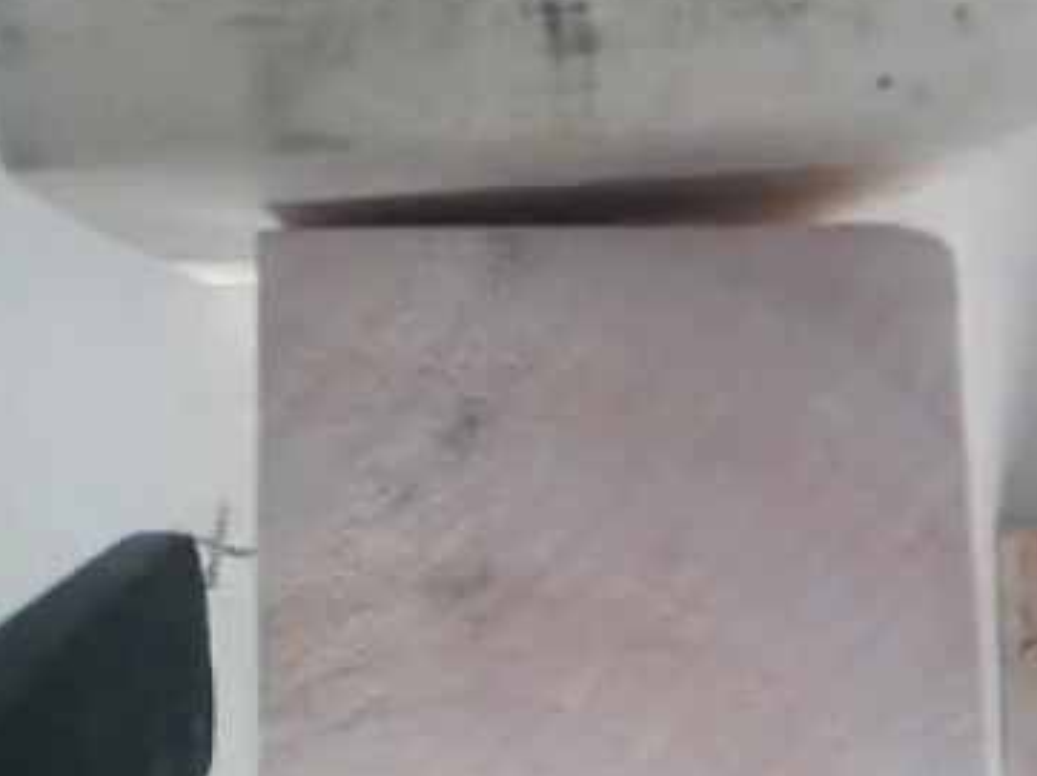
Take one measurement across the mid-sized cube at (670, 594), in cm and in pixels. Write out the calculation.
Actual span: about 5.5 cm
Opposite edges: (261, 608), (971, 584)
Span in pixels = sqrt((971 - 261)^2 + (608 - 584)^2) = 710 px
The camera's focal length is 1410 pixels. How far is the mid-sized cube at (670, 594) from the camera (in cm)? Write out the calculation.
Depth = focal length * actual span / span in pixels = 1410 * 5.5 / 710 = 10.9 cm
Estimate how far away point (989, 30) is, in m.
0.103
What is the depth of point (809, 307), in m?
0.113
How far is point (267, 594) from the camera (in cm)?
10.6
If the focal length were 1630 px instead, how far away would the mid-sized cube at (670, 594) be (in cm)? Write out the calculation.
Depth = focal length * actual span / span in pixels = 1630 * 5.5 / 710 = 12.6 cm
